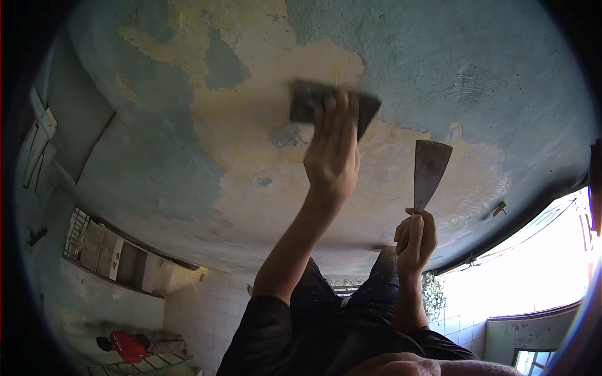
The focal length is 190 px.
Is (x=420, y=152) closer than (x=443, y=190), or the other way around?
(x=420, y=152)

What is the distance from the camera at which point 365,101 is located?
0.23 metres

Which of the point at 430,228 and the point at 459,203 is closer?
the point at 430,228

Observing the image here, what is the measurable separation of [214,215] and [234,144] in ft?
1.29

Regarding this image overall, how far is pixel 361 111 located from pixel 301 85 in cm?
8.6

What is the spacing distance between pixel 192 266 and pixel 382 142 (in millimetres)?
3442

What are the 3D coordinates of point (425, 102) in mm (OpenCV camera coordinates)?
(161, -120, 213)

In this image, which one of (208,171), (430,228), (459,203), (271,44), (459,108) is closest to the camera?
(271,44)

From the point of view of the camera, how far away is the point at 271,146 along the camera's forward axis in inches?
12.48

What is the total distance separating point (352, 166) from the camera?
24.3 centimetres

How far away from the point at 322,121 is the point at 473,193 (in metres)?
0.47

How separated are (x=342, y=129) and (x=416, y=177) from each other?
0.434ft

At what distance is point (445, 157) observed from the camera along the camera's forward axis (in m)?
0.24

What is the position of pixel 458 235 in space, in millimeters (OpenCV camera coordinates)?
(730, 229, 710)

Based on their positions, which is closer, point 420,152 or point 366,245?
point 420,152

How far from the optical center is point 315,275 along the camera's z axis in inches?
27.48

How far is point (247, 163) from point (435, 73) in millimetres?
351

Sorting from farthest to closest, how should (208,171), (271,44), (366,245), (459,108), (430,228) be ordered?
1. (366,245)
2. (208,171)
3. (430,228)
4. (459,108)
5. (271,44)

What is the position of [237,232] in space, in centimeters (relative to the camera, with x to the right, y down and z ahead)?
(-28.9, 17.9, 73.8)

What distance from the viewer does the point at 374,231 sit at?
2.182ft

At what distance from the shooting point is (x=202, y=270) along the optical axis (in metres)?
2.57

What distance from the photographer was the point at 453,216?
531 millimetres

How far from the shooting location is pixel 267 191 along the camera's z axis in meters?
0.45
